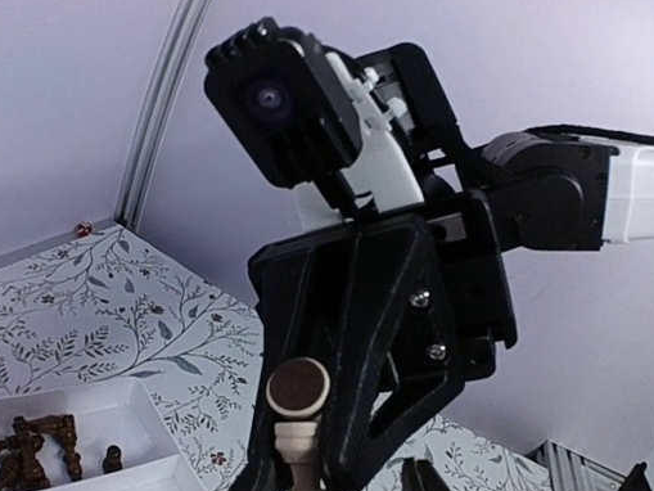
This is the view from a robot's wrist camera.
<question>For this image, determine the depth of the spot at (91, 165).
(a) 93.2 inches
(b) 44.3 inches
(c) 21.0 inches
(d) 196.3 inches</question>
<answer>c</answer>
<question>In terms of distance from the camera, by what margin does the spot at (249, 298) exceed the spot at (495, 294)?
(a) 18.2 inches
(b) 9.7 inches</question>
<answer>a</answer>
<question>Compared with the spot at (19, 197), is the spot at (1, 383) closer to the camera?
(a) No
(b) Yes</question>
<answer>b</answer>
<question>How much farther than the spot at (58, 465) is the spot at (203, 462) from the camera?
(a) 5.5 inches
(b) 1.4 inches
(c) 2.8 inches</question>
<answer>c</answer>
